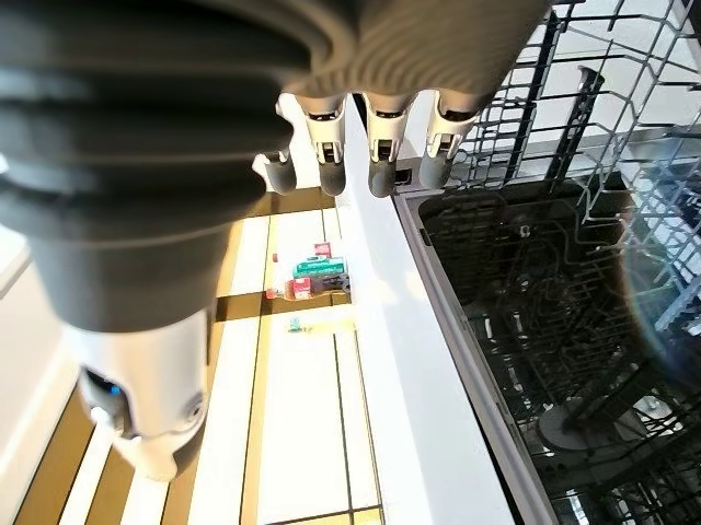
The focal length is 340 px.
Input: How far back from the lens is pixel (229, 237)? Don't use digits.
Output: six centimetres
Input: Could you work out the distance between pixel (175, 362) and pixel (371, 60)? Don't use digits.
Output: seven centimetres
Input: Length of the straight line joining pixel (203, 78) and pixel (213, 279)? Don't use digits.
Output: three centimetres
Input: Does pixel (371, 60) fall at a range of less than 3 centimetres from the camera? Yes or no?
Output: no
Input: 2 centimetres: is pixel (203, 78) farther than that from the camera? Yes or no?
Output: yes
